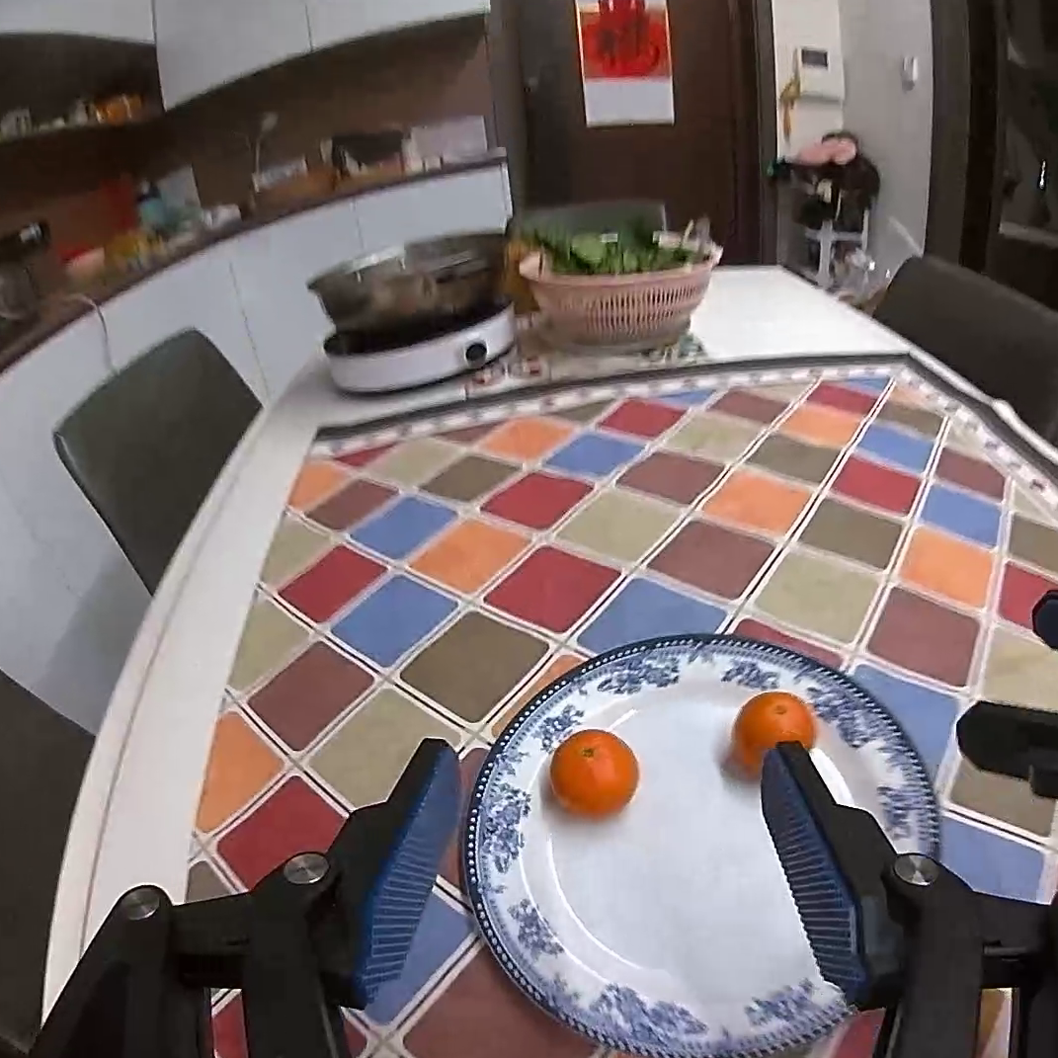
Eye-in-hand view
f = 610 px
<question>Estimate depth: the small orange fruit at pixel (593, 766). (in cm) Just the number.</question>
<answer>25.8</answer>
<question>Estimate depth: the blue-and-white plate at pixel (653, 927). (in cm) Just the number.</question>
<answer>22.9</answer>
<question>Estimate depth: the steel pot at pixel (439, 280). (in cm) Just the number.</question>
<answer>56.3</answer>
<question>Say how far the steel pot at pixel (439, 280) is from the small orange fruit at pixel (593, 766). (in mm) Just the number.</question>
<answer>539</answer>
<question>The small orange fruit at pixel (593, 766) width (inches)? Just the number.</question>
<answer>1.5</answer>
